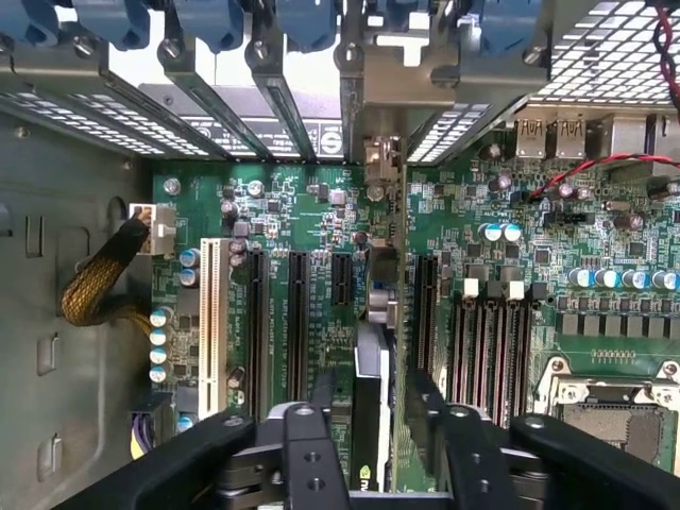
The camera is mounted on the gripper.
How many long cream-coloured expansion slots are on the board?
Just one
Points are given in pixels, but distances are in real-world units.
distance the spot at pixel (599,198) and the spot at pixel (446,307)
3.6in.
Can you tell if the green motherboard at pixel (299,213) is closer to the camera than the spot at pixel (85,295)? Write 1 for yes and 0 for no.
0
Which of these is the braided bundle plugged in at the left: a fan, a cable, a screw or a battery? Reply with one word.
Cable
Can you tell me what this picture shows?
A black gripper reaches into an open metal computer case, around a card standing upright on a green motherboard with memory slots, expansion slots and a processor socket.
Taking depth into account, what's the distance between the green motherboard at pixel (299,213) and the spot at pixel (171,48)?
4.6in.
